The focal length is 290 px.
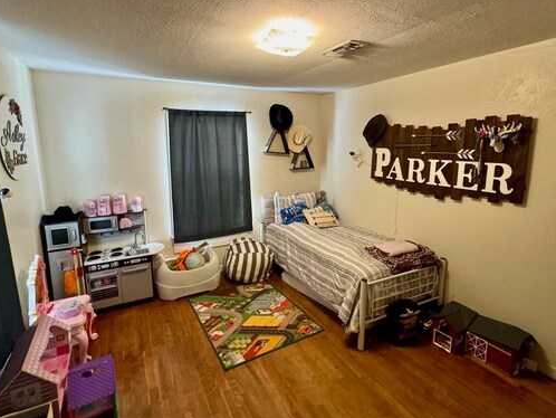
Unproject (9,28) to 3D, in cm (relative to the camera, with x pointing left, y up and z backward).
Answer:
(160, 107, -161)

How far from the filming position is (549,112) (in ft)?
6.51

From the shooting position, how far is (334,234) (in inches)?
133

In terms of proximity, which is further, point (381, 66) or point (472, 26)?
point (381, 66)

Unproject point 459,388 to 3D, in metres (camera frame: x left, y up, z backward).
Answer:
(-1.23, -1.21, -2.10)

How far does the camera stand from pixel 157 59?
7.38ft

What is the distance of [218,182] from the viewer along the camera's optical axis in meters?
3.62

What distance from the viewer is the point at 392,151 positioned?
3098 mm

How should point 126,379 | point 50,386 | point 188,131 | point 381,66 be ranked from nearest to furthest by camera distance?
point 50,386 < point 126,379 < point 381,66 < point 188,131

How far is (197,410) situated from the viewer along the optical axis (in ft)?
6.25

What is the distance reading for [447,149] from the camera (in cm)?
257

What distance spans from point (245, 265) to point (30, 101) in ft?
8.76

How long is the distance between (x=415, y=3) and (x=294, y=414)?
2391 mm

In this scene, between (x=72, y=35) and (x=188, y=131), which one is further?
(x=188, y=131)

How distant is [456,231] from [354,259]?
3.05 ft

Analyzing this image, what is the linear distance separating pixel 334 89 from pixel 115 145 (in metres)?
2.70

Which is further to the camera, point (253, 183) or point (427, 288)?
point (253, 183)

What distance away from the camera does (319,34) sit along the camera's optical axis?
1.72m

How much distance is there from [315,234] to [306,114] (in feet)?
5.93

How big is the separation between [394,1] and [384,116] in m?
1.89

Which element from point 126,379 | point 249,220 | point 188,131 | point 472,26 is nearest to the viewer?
point 472,26

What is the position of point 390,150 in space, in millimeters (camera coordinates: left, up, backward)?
(-1200, 643, -3122)

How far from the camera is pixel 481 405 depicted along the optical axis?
1975 mm
